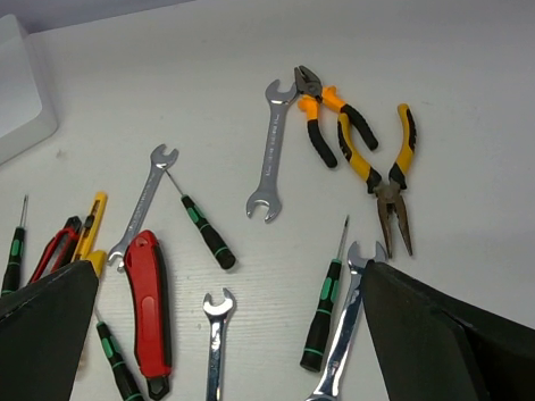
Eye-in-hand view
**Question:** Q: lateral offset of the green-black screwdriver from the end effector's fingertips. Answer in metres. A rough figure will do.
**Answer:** 0.08 metres to the right

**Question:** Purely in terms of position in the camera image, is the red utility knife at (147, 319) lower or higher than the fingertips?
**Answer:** lower

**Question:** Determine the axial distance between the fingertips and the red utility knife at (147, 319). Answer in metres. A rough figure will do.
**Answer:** 0.11 metres

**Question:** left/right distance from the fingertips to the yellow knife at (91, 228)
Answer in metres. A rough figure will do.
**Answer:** 0.15 metres to the left

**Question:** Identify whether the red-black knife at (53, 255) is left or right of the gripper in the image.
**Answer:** left

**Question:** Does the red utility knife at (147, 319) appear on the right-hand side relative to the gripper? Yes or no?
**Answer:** no

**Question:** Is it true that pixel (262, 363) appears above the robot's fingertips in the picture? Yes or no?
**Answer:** no

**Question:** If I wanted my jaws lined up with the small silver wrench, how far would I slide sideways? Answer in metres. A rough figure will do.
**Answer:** 0.01 metres to the left

